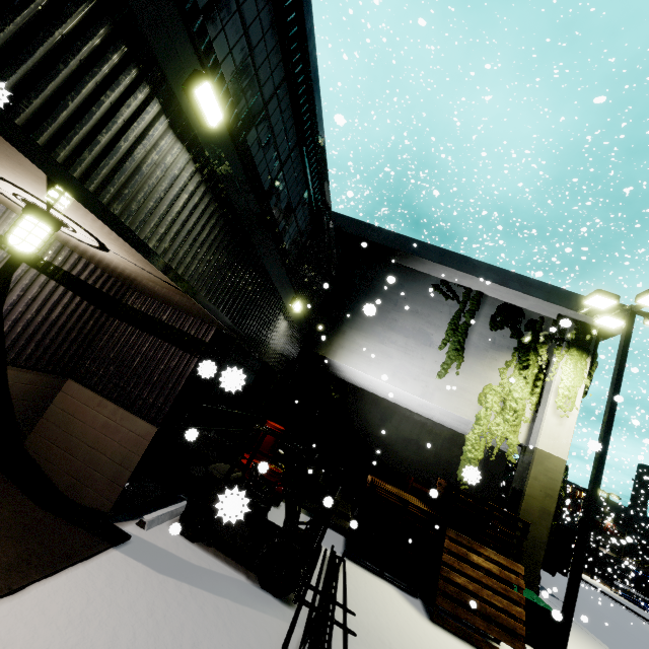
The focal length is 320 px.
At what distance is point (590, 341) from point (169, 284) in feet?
45.6

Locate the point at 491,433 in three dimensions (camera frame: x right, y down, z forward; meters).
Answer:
(5.89, 3.85, 11.45)

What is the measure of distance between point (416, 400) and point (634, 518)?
98.1 metres

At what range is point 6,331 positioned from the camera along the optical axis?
457 cm

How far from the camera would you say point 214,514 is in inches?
227

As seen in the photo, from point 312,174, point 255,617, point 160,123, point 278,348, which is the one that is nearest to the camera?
point 160,123

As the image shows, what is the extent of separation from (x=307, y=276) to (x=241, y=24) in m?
5.96

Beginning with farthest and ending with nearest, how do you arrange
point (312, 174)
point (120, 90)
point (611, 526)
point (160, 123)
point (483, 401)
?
point (611, 526), point (483, 401), point (312, 174), point (160, 123), point (120, 90)

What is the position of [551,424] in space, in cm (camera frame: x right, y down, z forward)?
(766, 337, 1096)

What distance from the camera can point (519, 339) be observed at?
12.4 meters

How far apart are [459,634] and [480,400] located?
6853mm

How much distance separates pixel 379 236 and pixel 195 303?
10376mm

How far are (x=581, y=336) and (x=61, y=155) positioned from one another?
1467 centimetres

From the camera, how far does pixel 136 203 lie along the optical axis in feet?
11.1

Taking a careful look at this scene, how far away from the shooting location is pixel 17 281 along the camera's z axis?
175 inches

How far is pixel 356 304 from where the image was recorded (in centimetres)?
1349

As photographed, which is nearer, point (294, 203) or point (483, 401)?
point (294, 203)

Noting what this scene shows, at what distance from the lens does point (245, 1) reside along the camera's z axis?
3.85 metres

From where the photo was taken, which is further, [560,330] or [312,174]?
[560,330]

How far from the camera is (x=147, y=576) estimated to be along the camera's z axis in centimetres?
434

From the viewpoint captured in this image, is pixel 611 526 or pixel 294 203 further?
pixel 611 526

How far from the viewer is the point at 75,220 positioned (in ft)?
9.73

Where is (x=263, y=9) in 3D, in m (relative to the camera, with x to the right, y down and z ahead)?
(-0.78, -4.02, 4.14)
